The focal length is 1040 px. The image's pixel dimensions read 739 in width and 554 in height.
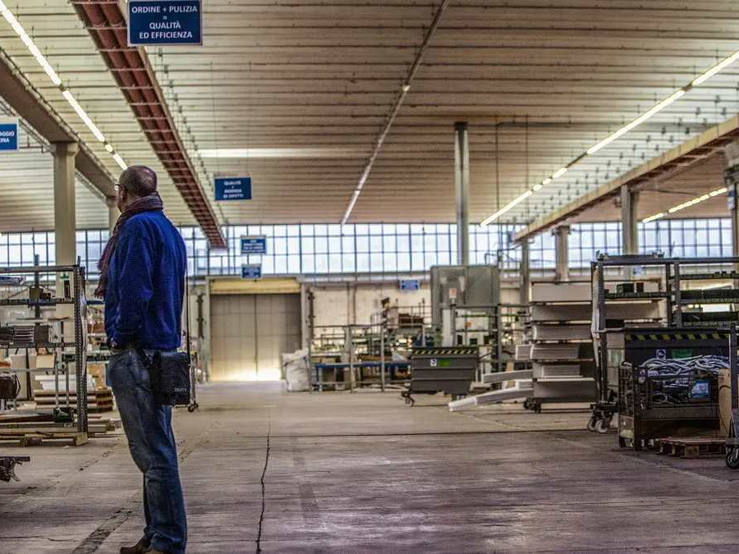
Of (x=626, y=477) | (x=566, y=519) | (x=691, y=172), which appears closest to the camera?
(x=566, y=519)

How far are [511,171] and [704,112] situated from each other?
8.72m

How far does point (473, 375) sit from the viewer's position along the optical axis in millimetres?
21401

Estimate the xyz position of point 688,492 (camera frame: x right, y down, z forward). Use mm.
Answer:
(2195, 1486, 7186)

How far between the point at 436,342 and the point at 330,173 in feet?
33.2

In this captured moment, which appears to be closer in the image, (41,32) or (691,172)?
(41,32)

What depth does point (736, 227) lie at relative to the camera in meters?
29.5

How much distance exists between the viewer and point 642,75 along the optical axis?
2390 cm

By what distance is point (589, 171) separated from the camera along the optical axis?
3723 cm

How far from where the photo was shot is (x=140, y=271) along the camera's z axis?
15.7 feet

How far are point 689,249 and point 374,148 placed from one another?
23405 mm

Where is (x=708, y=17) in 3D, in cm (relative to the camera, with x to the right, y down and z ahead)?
(650, -498, 2005)

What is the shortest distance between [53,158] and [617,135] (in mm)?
15332

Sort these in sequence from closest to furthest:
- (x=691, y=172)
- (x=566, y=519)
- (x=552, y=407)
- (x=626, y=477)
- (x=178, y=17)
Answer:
(x=566, y=519), (x=626, y=477), (x=178, y=17), (x=552, y=407), (x=691, y=172)

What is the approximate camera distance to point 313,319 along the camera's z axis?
48301mm

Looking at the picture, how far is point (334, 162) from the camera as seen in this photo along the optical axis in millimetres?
33464

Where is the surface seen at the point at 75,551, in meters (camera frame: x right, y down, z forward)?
(-1.51, 1.41, 5.34)

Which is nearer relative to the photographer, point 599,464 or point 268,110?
point 599,464

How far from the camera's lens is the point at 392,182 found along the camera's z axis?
37.8m

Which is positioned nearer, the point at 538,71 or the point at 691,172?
the point at 538,71

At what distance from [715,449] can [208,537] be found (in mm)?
5790

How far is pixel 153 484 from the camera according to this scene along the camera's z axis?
4.80 meters

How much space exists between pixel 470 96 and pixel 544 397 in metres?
10.5
